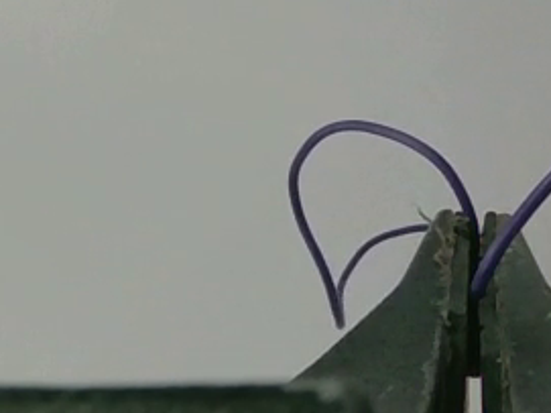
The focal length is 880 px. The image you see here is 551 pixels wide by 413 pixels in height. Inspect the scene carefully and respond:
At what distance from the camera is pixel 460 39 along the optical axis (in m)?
0.50

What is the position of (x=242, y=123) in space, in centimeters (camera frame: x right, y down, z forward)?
(-1.8, -5.0, 53.8)

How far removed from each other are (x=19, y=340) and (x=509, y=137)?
0.32m

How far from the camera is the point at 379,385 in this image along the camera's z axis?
0.08 m

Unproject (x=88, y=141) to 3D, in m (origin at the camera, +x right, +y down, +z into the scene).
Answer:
(-0.108, -0.040, 0.563)

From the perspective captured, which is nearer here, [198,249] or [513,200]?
[513,200]

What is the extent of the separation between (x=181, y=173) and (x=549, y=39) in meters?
0.23

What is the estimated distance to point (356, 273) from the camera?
0.53 metres

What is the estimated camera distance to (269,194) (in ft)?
1.77

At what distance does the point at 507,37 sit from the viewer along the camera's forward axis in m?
0.49

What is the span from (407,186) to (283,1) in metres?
0.13

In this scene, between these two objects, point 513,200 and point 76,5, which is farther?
point 76,5

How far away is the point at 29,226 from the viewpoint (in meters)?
0.58

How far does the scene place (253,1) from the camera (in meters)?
0.53

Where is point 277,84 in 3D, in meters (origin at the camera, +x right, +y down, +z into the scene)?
(0.002, -0.072, 0.529)

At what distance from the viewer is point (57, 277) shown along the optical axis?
1.904 ft

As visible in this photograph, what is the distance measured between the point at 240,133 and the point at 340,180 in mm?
66

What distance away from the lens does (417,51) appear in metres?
0.51

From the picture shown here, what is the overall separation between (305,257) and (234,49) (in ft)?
0.43

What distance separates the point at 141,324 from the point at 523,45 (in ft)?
0.94
